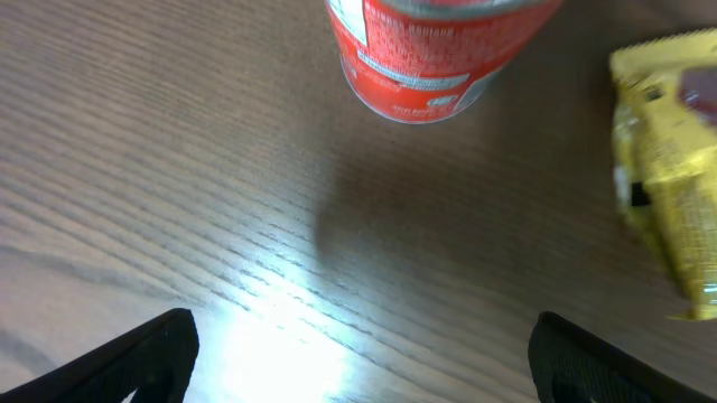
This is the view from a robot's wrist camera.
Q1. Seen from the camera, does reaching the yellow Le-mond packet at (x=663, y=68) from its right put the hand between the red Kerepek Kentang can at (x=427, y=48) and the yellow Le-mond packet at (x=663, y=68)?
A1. no

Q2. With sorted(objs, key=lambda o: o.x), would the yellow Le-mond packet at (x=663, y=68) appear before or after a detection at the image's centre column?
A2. after

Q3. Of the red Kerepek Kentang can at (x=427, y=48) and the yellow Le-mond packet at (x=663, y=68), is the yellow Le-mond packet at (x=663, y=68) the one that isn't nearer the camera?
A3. yes

